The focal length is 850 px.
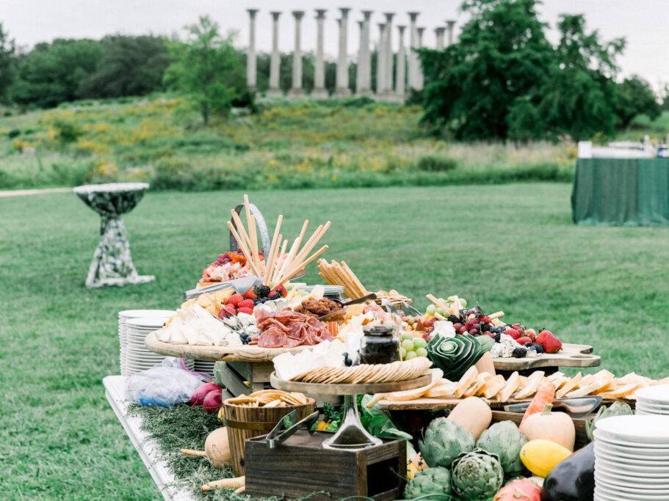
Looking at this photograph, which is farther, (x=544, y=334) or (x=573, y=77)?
(x=573, y=77)

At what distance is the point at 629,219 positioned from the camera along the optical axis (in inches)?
658

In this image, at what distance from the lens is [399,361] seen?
251 cm

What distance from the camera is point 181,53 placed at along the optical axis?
47851 millimetres

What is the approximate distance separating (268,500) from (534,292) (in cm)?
849

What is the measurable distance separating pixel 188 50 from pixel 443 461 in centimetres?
4761

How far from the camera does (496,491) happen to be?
243cm

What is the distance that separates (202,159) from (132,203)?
802 inches

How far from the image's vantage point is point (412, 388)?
2.59 meters

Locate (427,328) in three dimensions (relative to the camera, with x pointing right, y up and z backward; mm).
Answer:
(396, -336, -3630)

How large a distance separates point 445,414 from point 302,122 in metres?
47.2

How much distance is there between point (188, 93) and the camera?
47479 mm

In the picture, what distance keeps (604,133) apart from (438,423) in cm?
3900

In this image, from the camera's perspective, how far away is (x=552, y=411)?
2717 mm

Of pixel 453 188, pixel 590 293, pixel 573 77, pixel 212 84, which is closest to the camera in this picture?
pixel 590 293

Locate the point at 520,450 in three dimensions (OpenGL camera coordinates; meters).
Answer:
(0.55, -0.60, -2.52)

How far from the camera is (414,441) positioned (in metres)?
2.80

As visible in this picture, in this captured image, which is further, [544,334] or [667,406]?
[544,334]

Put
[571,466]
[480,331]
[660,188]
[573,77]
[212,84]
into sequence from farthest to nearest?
[212,84], [573,77], [660,188], [480,331], [571,466]

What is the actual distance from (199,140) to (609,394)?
38.5 meters

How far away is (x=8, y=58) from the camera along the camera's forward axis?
2729 inches

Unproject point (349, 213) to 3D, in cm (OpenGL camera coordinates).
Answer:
(35, 85, -1952)

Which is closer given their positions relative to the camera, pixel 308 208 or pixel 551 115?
pixel 308 208
